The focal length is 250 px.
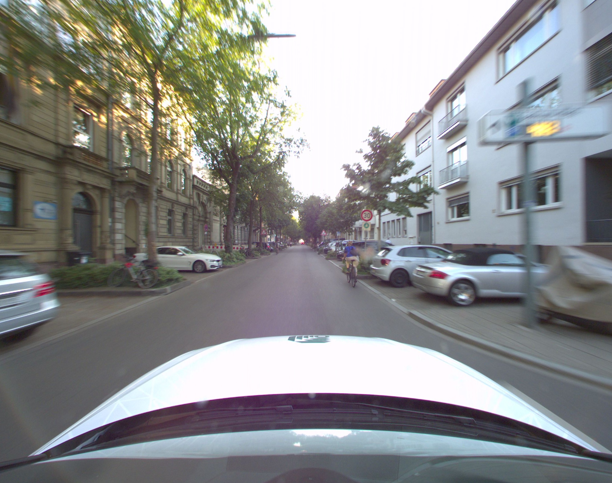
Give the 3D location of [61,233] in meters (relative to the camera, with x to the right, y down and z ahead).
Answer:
(-10.89, -0.37, 11.25)

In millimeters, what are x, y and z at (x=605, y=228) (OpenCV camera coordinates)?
(9560, -429, 8092)

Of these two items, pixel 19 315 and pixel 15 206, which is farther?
pixel 15 206

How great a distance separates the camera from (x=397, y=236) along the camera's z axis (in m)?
24.3

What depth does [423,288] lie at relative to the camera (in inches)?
260

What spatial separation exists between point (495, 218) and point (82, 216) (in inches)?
795

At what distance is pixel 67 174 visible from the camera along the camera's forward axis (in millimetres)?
11274

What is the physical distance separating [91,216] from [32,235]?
334 cm

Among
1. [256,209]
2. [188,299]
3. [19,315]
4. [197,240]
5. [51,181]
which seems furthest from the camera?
[256,209]

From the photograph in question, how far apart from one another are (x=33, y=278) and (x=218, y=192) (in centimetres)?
2254

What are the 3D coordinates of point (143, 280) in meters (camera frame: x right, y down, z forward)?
(-5.28, 1.26, 8.19)

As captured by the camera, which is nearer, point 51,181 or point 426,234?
point 51,181

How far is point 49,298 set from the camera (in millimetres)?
4052

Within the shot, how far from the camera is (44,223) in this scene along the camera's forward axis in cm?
1067

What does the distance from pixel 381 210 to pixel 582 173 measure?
6.33 meters

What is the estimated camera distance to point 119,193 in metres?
14.4

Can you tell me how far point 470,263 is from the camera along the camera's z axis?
6276 millimetres

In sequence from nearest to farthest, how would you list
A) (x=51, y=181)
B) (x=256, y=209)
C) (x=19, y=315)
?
(x=19, y=315) → (x=51, y=181) → (x=256, y=209)

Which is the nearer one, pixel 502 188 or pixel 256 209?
pixel 502 188

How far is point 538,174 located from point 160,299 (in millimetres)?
13959

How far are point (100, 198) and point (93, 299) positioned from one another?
8.97 meters

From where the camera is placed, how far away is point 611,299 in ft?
12.0

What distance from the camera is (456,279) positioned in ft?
20.7
